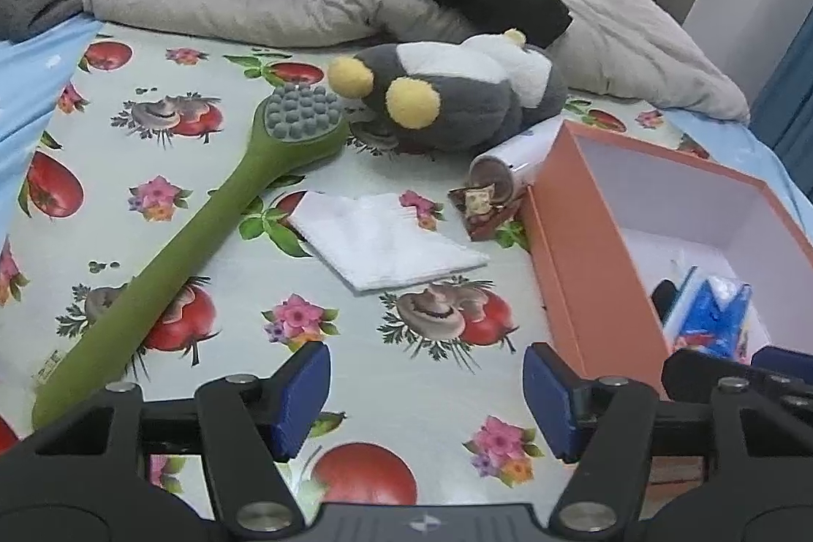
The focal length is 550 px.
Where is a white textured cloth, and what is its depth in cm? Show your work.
Pixel: (374, 241)
Opposite edges: (305, 194), (431, 280)
Span in pixels = √((431 - 305)² + (280 - 194)²) = 153 px
Real span ≈ 14.6 cm
Distance = focal length · real span / span in pixels = 550 · 14.6 / 153 = 52.5 cm
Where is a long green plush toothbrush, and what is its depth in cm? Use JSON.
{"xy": [301, 125], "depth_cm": 52.9}
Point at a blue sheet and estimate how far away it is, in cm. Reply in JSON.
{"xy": [731, 145], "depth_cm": 98.3}
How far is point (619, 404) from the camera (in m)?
0.093
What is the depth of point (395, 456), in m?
0.351
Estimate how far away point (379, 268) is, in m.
0.470
